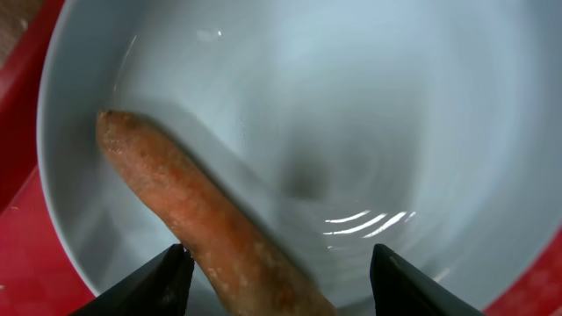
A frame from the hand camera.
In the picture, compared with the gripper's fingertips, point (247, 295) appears lower.
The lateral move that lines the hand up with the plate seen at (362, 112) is 1.2 inches right.
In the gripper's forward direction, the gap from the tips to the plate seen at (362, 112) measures 1.4 inches.
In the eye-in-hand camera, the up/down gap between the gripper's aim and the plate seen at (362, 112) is 1.6 inches up.
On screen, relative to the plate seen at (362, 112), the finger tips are lower.
